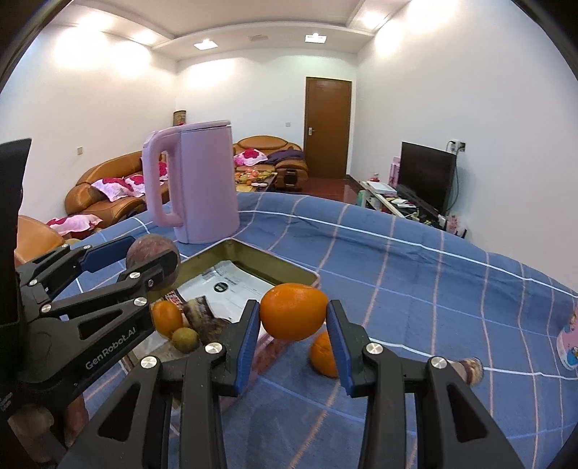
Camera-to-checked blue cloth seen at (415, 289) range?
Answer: 27.5 cm
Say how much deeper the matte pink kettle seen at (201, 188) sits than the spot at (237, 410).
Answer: 19.4 cm
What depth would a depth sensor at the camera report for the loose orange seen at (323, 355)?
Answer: 16.7 cm
